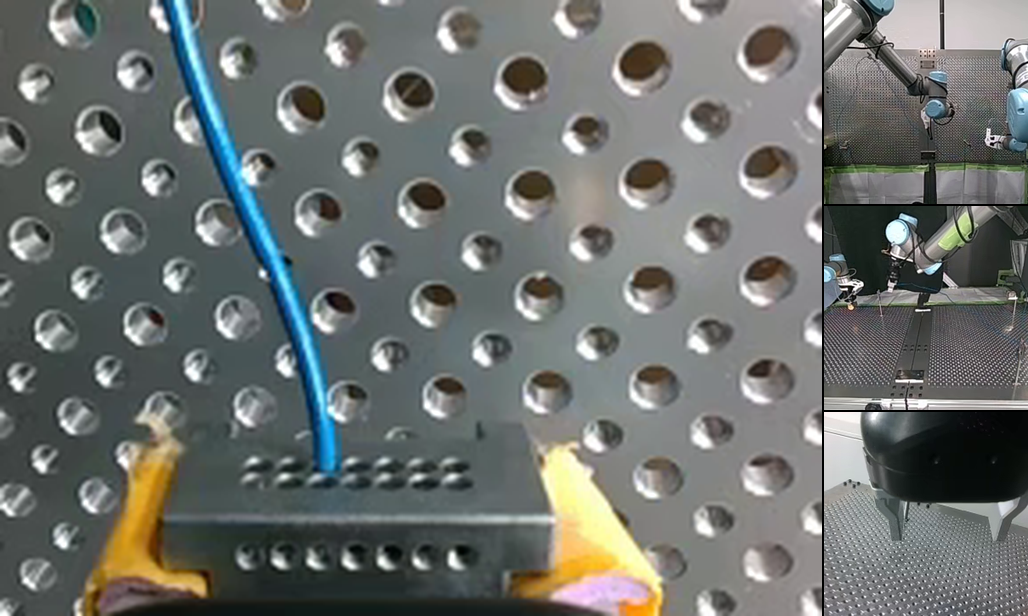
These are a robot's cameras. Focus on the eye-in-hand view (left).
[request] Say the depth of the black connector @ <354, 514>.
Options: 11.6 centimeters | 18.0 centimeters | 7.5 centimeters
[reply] 11.6 centimeters
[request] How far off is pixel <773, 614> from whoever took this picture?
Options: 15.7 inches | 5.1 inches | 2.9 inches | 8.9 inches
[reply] 8.9 inches
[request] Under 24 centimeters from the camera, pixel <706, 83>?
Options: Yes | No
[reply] Yes
